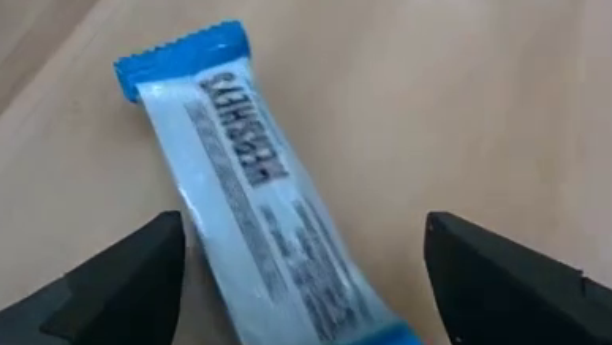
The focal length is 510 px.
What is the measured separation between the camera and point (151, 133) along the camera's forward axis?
12.5 cm

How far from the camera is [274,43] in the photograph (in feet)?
0.47

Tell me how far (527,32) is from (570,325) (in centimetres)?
11.7

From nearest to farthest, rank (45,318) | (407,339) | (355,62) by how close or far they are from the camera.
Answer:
1. (45,318)
2. (407,339)
3. (355,62)

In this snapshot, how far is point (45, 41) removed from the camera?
0.13 metres

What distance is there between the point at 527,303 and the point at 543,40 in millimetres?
110

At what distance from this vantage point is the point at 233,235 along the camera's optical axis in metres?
0.10

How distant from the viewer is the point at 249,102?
0.12 meters

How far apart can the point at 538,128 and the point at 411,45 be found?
0.04 metres

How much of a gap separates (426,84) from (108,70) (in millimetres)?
88

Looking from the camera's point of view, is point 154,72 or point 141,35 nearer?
point 154,72

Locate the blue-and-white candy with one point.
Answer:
(260,219)

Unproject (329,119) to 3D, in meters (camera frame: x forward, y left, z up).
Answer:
(0.135, -0.006, 0.014)

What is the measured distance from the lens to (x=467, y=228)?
9.9 cm

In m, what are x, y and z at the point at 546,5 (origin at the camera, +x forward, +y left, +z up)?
(0.168, -0.077, 0.054)

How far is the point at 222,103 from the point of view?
0.11m

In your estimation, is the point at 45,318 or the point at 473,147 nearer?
the point at 45,318

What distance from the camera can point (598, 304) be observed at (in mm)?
71
